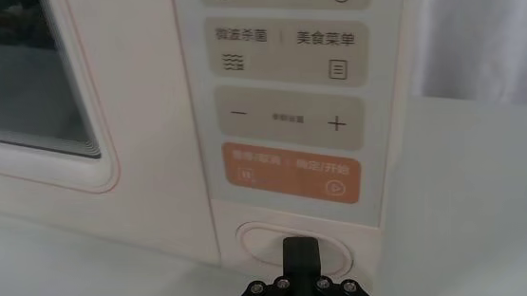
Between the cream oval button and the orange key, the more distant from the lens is the cream oval button.
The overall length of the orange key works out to 2.3 inches.
